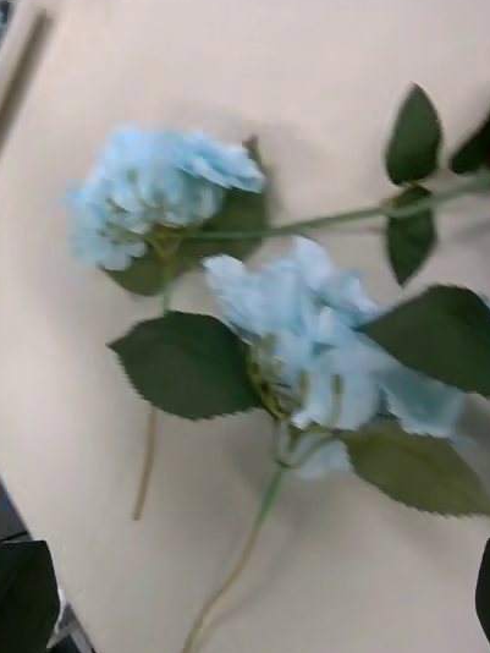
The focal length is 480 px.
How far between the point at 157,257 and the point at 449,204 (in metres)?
0.24

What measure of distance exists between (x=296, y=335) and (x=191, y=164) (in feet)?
0.55

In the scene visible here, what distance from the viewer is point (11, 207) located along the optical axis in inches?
24.58

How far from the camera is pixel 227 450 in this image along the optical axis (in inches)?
13.92

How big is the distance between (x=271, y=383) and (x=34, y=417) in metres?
0.37

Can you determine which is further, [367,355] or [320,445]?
[320,445]

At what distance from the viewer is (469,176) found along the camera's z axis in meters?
0.28

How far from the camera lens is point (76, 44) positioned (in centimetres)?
59.1

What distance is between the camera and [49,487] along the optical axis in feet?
1.58

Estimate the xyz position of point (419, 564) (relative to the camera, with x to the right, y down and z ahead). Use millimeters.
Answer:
(96, 131, 263)

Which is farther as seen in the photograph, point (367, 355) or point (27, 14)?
point (27, 14)

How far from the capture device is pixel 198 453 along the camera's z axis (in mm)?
370

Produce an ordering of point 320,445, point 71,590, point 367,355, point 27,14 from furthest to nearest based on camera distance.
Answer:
point 27,14
point 71,590
point 320,445
point 367,355

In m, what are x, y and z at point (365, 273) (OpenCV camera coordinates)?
(0.078, -0.034, 0.308)

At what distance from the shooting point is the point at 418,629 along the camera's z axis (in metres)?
0.26

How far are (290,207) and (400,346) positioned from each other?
0.19m

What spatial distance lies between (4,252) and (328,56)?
46.9 cm

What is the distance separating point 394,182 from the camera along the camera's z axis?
0.28 meters

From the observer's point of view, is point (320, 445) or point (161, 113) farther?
point (161, 113)

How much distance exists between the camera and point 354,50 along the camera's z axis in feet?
1.11

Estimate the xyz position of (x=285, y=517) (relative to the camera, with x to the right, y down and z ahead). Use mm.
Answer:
(27, 126, 317)

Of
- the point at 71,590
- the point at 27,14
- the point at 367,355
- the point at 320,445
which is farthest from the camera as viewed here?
the point at 27,14

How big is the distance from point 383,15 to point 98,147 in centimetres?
32.3
